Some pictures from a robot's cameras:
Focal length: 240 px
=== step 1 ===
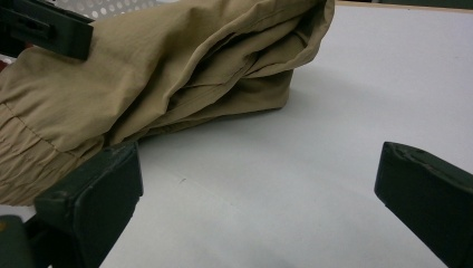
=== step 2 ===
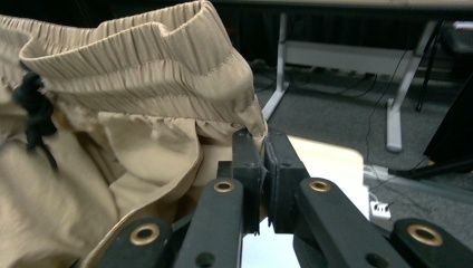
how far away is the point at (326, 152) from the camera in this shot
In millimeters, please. 449mm.
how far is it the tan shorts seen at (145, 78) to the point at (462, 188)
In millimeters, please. 1473mm.
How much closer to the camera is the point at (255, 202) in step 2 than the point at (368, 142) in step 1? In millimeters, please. 102mm.
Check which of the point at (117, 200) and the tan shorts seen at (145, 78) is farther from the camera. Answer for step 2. The point at (117, 200).
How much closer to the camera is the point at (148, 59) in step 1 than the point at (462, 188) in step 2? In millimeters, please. 939mm.
